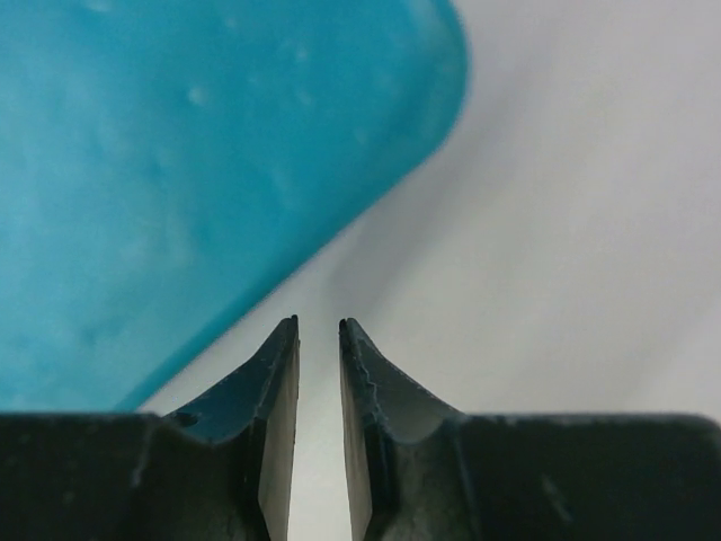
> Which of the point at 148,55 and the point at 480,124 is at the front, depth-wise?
The point at 148,55, by the look of it.
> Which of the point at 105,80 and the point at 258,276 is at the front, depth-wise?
The point at 105,80, by the look of it.
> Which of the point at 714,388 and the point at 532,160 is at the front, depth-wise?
The point at 532,160, by the look of it.
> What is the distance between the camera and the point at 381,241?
Roughly 7.5 inches from the viewpoint.
